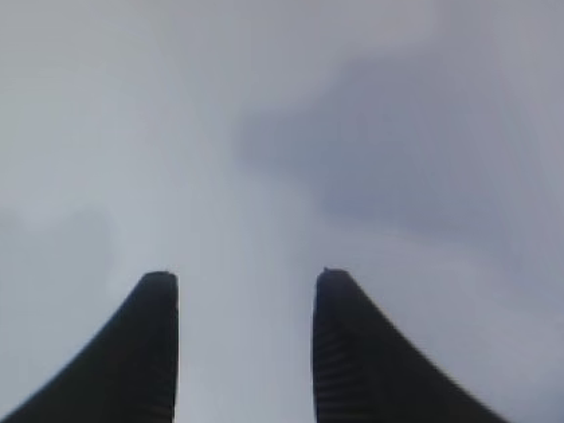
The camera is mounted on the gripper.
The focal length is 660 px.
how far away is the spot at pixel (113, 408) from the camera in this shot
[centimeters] About 7.7 centimeters.
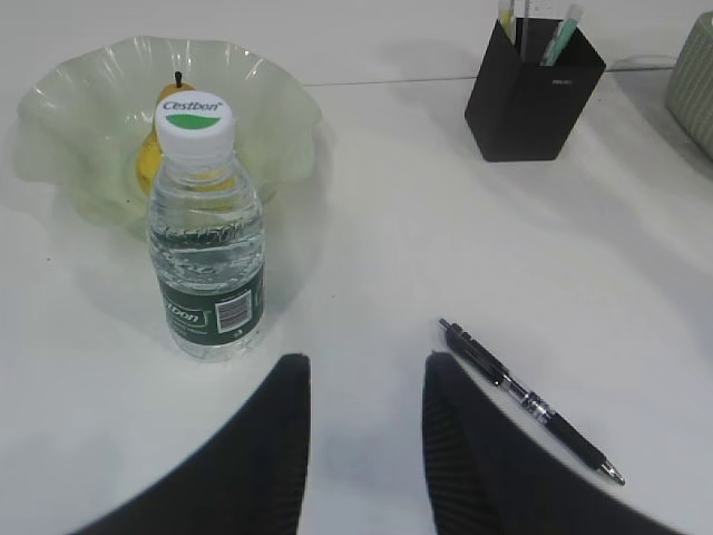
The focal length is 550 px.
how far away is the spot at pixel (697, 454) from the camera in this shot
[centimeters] About 35.4 centimeters.
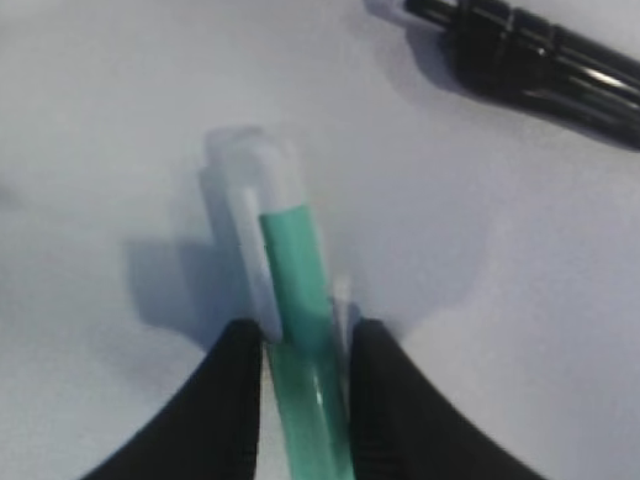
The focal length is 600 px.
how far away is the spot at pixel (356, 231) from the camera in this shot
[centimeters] About 12.0 centimeters.
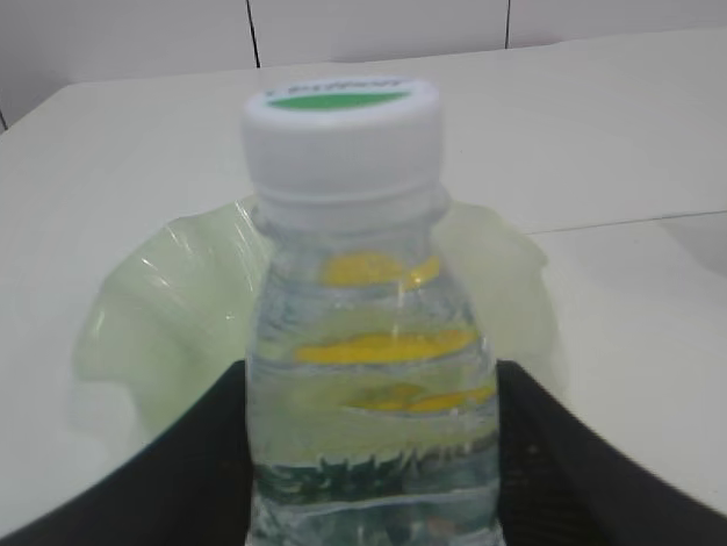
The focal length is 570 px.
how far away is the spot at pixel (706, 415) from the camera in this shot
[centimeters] About 26.4 centimeters.
